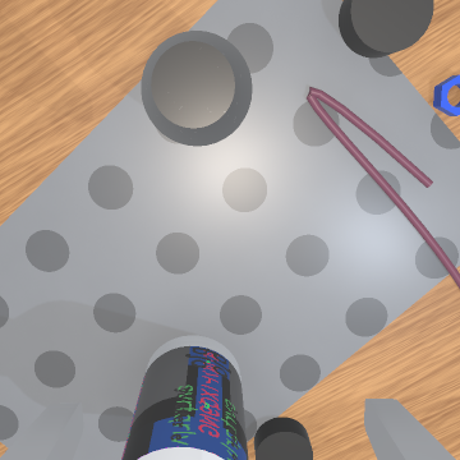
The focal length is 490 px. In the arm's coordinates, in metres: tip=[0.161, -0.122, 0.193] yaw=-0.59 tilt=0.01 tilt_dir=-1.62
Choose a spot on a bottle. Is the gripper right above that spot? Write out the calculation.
Bottle: pixel (196, 88)
Spot straight below the gripper: (219, 231)
Offset right in the image ≈ -0.007 m
Offset up in the image ≈ 0.079 m
Image right, in the arm's axes = (cos(yaw), sin(yaw)) = (cos(-0.59), sin(-0.59)) = (0.831, -0.556)
Image up, in the arm's axes = (-sin(yaw), cos(yaw)) = (0.556, 0.831)
Move = offset right × image right + offset up × image up = -0.007 × (0.831, -0.556) + 0.079 × (0.556, 0.831) = (0.038, 0.070) m
Goal = tip + move = (0.161, -0.122) + (0.038, 0.070) = (0.199, -0.052) m
Length of the move = √(0.038² + 0.070²) = 0.080 m
Lined up (within 0.02 m)? 0.080 ≥ 0.02, so no
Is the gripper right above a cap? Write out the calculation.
Cap: pixel (283, 441)
Spot straight below the gripper: (219, 231)
Offset right in the image ≈ 0.039 m
Offset up in the image ≈ -0.134 m
Image right, in the arm's axes = (cos(yaw), sin(yaw)) = (cos(-0.59), sin(-0.59)) = (0.831, -0.556)
Image up, in the arm's axes = (-sin(yaw), cos(yaw)) = (0.556, 0.831)
Move = offset right × image right + offset up × image up = 0.039 × (0.831, -0.556) + (-0.134) × (0.556, 0.831) = (-0.042, -0.133) m
Goal = tip + move = (0.161, -0.122) + (-0.042, -0.133) = (0.119, -0.255) m
Length of the move = √((-0.042)² + (-0.133)²) = 0.139 m
Lined up (within 0.02 m)? 0.139 ≥ 0.02, so no
